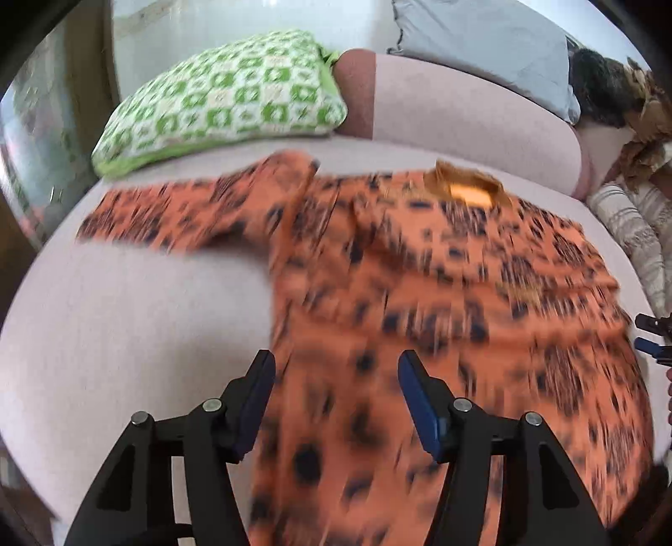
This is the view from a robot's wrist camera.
<question>Looking at this photo, what's the depth of the point at (x=415, y=302)? Tell me briefly.</question>
<answer>Roughly 210 millimeters from the viewpoint.</answer>
<question>how far away is the point at (x=355, y=200) from the point at (x=415, y=302)
Tell me briefly.</question>
<answer>roughly 148 millimeters</answer>
<question>The point at (x=149, y=316) vs the point at (x=497, y=105), which is nearer the lens? Tell me briefly.</question>
<answer>The closer one is the point at (x=149, y=316).</answer>
<question>Does the point at (x=208, y=90) lie farther from the camera than the point at (x=418, y=439)?</question>
<answer>yes</answer>
<question>Looking at this photo, what's the depth of the point at (x=355, y=200)? Tell me briefly.</question>
<answer>Close to 292 millimeters.</answer>
<question>is the point at (x=265, y=132) closer than 580 millimeters to the camera</question>
<answer>yes</answer>
